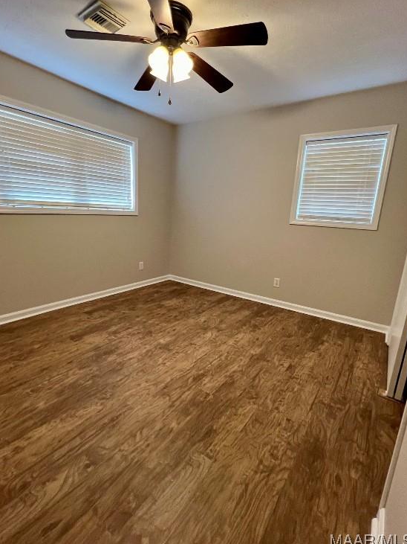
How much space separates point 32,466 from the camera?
1.27m

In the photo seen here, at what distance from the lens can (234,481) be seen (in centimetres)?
125

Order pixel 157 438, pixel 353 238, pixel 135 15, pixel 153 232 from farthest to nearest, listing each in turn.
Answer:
1. pixel 153 232
2. pixel 353 238
3. pixel 135 15
4. pixel 157 438

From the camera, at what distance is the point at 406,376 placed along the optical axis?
71.3 inches

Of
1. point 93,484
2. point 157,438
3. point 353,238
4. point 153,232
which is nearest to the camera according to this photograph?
point 93,484

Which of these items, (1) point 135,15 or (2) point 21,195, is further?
(2) point 21,195

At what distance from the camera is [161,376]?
6.56 ft

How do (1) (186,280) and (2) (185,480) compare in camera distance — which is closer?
(2) (185,480)

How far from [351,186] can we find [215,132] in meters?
2.08

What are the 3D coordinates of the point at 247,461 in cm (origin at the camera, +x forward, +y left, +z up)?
(135, -23, -100)

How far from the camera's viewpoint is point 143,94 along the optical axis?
2987mm

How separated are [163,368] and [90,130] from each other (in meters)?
2.96

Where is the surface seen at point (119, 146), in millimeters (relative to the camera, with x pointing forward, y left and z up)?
(3540, 1181, 1750)

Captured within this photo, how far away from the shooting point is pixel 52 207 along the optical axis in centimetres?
294

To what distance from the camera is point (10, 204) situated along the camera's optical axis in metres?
2.61

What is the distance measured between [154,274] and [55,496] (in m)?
3.48

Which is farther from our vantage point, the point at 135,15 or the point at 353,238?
the point at 353,238

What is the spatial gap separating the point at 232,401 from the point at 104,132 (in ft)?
11.3

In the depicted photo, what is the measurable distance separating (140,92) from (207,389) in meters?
3.24

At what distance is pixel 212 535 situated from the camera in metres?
1.03

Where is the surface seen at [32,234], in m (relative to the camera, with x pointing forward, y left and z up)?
(2.81, 1.90, 0.42)

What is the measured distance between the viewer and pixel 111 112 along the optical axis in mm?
3285

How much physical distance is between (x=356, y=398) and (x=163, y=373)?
145cm
